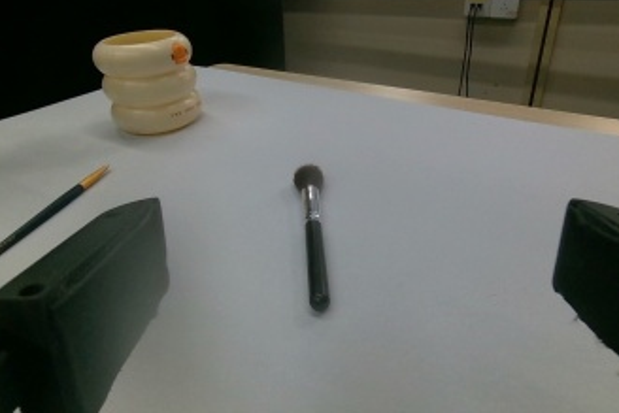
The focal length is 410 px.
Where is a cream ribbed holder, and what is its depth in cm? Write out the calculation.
Pixel: (140, 59)
Edges: (102, 90), (195, 74)
Apparent span = √((195 − 102)² + (90 − 74)²) = 94 px
Real span ≈ 10.0 cm
Distance = focal length × real span / apparent span = 410 × 10.0 / 94 = 43.6 cm
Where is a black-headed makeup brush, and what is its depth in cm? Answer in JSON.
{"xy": [306, 174], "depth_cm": 33.4}
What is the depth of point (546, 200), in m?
0.307
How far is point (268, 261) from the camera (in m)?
0.269
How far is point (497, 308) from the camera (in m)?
0.224
